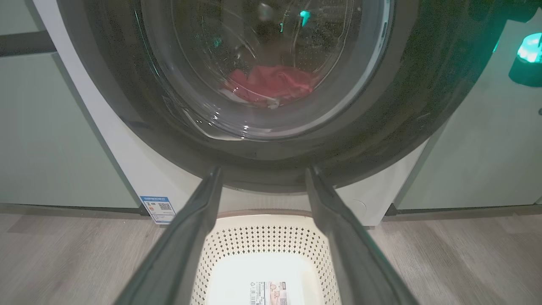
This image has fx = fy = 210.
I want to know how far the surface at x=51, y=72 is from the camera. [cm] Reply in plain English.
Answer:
The depth is 33.0 cm.
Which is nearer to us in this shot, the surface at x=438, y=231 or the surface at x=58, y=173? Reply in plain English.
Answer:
The surface at x=58, y=173 is in front.
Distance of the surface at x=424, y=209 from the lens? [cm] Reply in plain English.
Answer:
I'd say 54.5 cm.
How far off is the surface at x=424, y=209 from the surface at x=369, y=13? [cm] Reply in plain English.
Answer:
About 50.8 cm.
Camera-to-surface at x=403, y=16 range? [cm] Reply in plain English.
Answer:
23.9 cm or so.
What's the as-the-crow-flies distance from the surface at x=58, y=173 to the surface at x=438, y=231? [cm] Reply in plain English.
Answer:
I get 102.2 cm.
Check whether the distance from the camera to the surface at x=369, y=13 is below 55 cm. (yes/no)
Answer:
Yes
